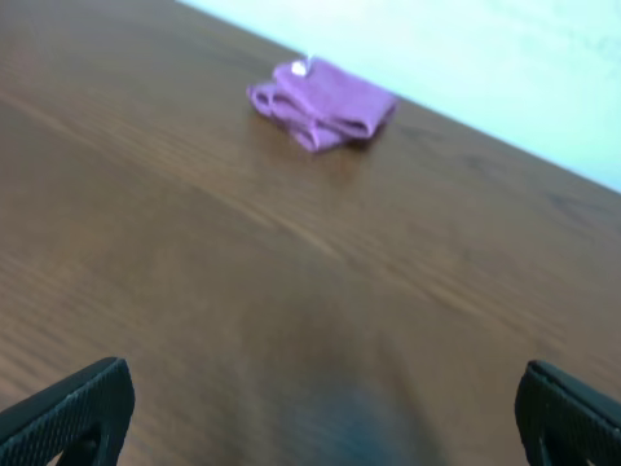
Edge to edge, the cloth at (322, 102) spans 12.2 centimeters.
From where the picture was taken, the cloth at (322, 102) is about 42.8 centimeters away.
